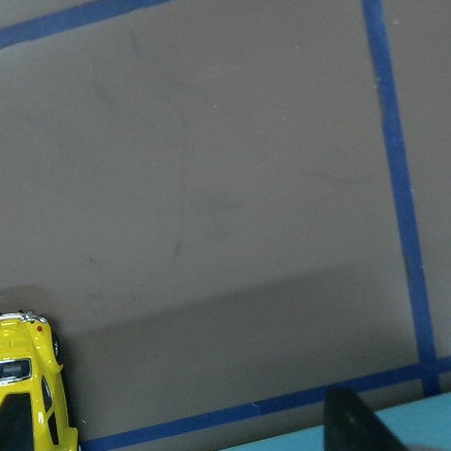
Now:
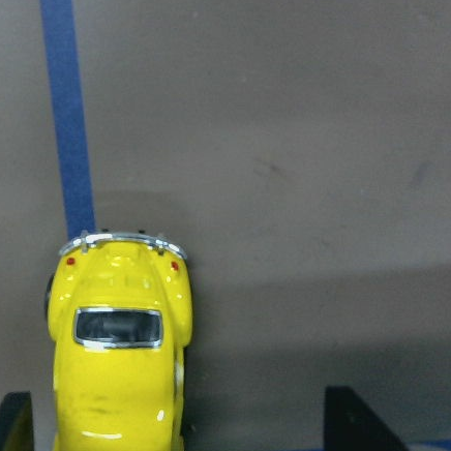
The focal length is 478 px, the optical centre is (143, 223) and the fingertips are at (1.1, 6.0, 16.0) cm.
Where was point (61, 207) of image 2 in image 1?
out of view
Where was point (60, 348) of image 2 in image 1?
out of view
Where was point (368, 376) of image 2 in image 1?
[183, 370]
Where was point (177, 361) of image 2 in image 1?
[46, 384]
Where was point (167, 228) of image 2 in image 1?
[37, 305]
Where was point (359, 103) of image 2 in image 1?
[130, 217]
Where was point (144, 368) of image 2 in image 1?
[24, 392]
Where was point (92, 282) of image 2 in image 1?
out of view
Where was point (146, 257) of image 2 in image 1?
[22, 326]
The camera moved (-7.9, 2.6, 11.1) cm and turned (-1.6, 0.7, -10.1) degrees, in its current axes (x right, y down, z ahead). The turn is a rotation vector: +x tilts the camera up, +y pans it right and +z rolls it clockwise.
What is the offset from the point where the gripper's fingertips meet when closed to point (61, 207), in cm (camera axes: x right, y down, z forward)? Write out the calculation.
Same point in image 1: out of view, so can't triangulate
Estimated depth ≈ 16.6 cm
Right of the camera = (x − centre x) × depth / focal length = (61 − 143) × 16.6 / 478 = -2.8 cm
Down from the camera = (y − centre y) × depth / focal length = (207 − 223) × 16.6 / 478 = -0.6 cm
Offset = (right, down, depth) − fingertips = (-2.8, -0.6, 16.6) − (1.1, 6.0, 16.0) = (-3.9, -6.6, 0.6) cm
Between the fingers? no
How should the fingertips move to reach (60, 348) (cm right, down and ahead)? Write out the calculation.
Same point in image 1: out of view, so can't triangulate
Estimated depth ≈ 14.3 cm
Right of the camera = (x − centre x) × depth / focal length = (60 − 143) × 14.3 / 478 = -2.5 cm
Down from the camera = (y − centre y) × depth / focal length = (348 − 223) × 14.3 / 478 = 3.7 cm
Offset = (right, down, depth) − fingertips = (-2.5, 3.7, 14.3) − (1.1, 6.0, 16.0) = (-3.6, -2.3, -1.7) cm
Between the fingers? no
